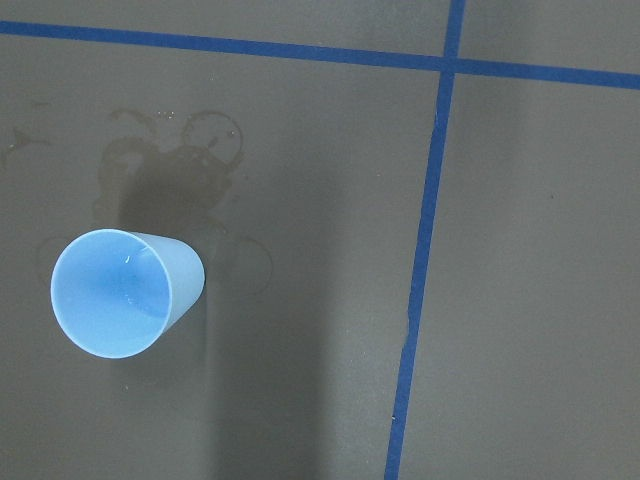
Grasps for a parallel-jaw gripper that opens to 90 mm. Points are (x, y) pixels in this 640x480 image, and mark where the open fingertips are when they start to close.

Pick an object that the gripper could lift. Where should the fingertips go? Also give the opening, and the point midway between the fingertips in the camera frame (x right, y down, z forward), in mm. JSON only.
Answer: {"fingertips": [[148, 219], [186, 331]], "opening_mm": 90, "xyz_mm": [-116, 29, 351]}

